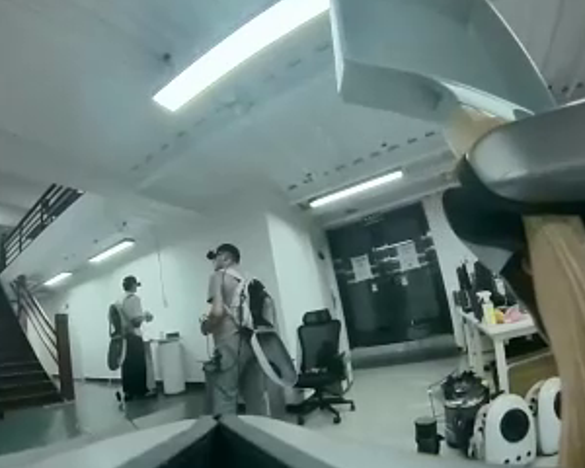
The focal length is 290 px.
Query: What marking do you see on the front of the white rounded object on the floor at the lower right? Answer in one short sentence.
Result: It has a dark oval on its front.
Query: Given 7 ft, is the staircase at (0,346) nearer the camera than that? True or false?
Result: false
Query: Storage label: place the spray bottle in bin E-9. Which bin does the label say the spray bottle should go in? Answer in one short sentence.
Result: The spray bottle should go in bin E-9.
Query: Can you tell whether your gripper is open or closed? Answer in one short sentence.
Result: I can't tell for sure from this view whether my gripper is open or closed.
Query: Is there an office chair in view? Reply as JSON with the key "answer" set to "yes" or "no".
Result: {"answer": "yes"}
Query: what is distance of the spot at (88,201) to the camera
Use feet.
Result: Estimated at 10 ft.
